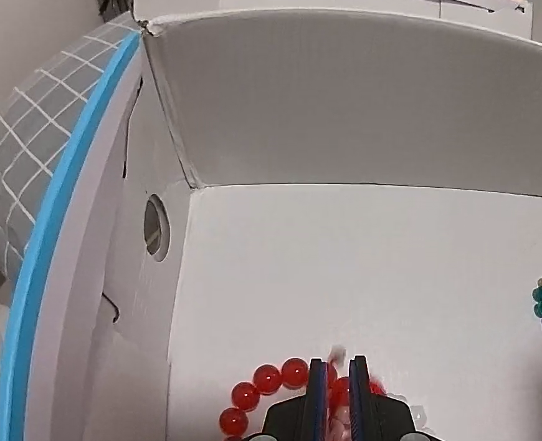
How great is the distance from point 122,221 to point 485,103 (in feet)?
0.62

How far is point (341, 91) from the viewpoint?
0.19m

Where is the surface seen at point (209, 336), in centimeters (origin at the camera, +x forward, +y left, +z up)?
(19.6, 3.4, -6.0)

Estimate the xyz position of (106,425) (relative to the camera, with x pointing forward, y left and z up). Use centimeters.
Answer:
(11.4, 6.2, -6.9)

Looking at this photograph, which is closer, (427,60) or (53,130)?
(427,60)

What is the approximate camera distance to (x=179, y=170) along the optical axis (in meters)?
0.23

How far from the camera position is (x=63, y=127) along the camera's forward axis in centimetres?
31.3

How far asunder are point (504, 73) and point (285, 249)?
0.16m

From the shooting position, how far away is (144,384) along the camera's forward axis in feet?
0.50

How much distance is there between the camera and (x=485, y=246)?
214 millimetres

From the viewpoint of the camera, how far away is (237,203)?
24.2 cm

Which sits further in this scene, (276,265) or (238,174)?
(238,174)

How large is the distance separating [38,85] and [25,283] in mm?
390

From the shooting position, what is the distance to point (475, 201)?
0.23m

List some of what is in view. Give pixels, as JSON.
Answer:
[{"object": "red bead bracelet", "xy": [270, 390]}]

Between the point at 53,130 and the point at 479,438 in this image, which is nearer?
the point at 479,438

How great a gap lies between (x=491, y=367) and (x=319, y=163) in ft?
0.51

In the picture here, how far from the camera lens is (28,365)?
8.0cm
